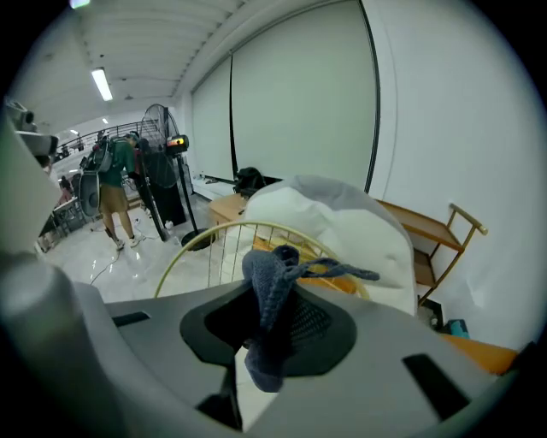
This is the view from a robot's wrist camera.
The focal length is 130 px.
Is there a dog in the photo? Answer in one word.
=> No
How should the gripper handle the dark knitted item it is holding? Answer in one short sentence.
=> Keep a gentle but firm hold so the soft fabric doesn't slip or snag.
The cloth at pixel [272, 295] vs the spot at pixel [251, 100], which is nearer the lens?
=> the cloth at pixel [272, 295]
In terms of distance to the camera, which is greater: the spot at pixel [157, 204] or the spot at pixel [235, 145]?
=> the spot at pixel [235, 145]
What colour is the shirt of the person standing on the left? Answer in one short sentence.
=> The person's shirt is green.
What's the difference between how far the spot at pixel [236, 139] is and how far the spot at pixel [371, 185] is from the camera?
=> 0.85 meters
